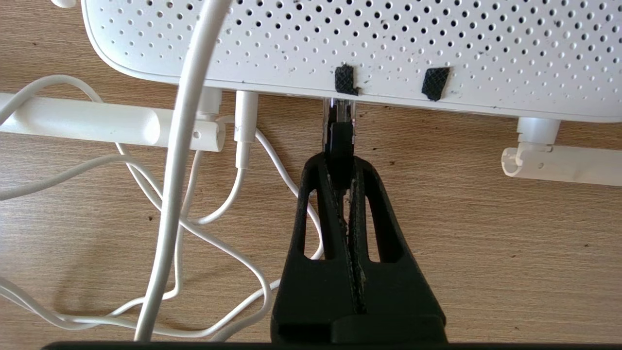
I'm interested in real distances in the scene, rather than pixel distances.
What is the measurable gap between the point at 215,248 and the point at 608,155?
175mm

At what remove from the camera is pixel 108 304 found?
166mm

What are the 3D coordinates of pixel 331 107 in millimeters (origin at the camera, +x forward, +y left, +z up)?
(111, -7, 25)

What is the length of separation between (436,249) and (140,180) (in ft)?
0.48

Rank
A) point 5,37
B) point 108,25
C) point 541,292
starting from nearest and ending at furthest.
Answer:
point 108,25 < point 5,37 < point 541,292

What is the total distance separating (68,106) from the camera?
0.388ft

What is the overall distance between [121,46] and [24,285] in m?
0.15

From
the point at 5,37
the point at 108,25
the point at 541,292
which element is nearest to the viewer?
the point at 108,25

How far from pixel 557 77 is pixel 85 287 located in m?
0.23

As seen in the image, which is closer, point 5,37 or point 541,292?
point 5,37

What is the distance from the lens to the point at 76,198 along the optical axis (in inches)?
5.97

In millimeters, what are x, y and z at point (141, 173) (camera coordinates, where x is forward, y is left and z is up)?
(139, 77, 3)

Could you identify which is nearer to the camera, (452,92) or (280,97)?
(452,92)

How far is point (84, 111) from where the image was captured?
11.8cm

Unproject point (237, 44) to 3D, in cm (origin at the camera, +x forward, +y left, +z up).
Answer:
(10.3, 2.5, 4.4)

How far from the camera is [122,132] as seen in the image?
0.12m

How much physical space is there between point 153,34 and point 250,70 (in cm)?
3.3

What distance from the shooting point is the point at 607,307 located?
0.17 metres

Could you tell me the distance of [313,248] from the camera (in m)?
0.16

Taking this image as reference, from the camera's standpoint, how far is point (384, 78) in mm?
105

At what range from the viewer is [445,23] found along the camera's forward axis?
0.10 metres

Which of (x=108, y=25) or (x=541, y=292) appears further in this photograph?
(x=541, y=292)

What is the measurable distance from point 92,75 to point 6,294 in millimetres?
122
